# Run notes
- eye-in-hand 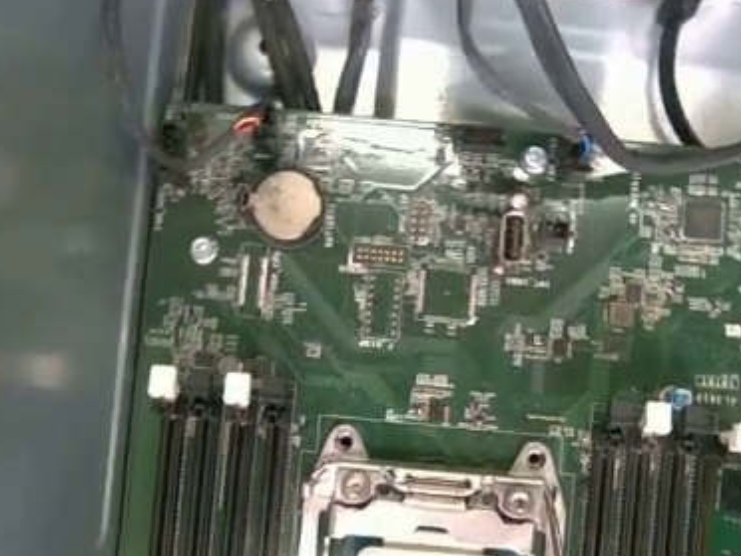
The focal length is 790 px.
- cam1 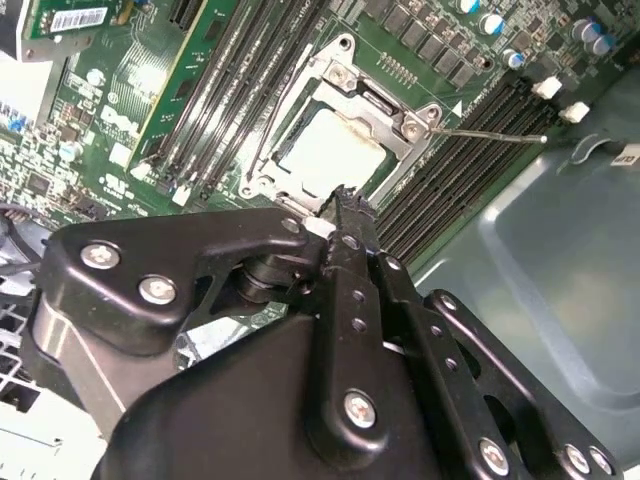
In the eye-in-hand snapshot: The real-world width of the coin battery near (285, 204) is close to 0.021 m.
